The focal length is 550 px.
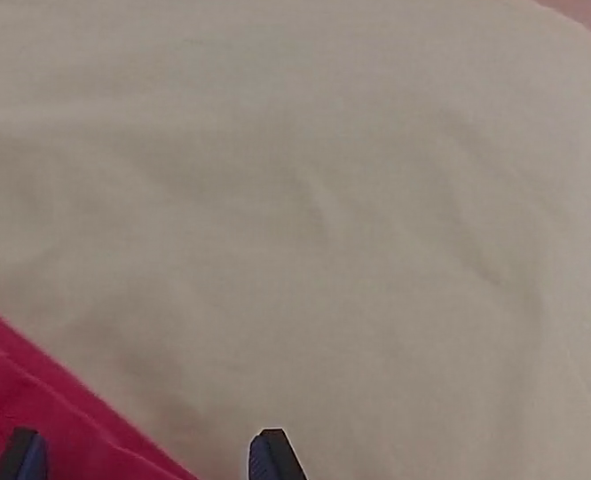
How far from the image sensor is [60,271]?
0.148m

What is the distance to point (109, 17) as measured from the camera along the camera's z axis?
9.10 inches

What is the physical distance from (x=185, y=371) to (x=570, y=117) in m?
0.214

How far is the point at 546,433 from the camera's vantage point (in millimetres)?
150

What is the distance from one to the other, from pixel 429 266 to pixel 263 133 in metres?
0.074

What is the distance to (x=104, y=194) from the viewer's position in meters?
0.167

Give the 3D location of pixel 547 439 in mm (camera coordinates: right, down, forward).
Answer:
(81, 57, 148)

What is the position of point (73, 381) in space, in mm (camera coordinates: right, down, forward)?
(-54, 35, 124)

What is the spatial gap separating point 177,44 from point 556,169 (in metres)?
0.169

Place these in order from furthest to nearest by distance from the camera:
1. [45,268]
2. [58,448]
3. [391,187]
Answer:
[391,187] → [45,268] → [58,448]

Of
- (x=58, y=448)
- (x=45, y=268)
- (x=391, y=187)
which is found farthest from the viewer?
(x=391, y=187)

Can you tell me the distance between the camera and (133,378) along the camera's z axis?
0.444 ft

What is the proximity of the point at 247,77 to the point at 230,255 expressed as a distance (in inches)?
3.43

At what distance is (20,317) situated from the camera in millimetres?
136

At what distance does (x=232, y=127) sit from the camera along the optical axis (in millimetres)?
195

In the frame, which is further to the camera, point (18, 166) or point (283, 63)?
point (283, 63)

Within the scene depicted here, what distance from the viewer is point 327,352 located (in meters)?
0.151

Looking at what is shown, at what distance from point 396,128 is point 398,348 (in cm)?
8.8

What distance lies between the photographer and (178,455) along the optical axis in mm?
126

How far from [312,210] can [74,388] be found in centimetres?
9.3

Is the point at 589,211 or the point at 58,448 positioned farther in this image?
the point at 589,211

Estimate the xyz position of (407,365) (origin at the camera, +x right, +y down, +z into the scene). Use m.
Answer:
(0.034, 0.035, 0.154)
